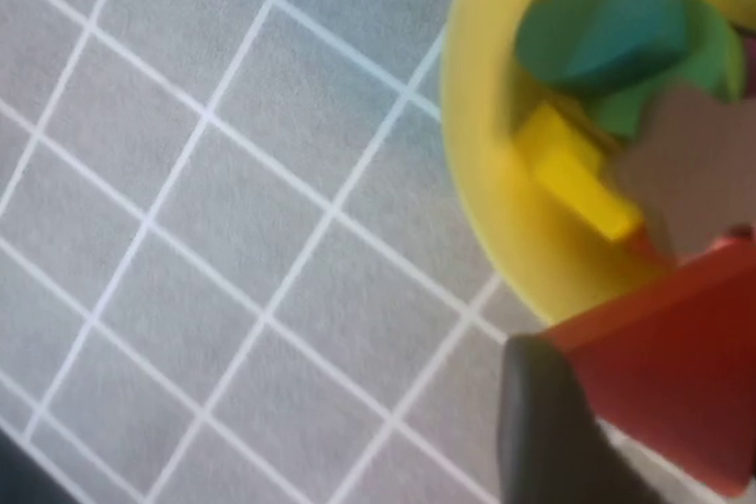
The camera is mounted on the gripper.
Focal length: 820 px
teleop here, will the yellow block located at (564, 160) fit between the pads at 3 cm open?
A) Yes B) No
A
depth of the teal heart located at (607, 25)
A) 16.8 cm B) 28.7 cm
A
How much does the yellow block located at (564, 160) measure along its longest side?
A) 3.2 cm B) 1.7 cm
A
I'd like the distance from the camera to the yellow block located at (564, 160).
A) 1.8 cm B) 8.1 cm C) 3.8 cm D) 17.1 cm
D
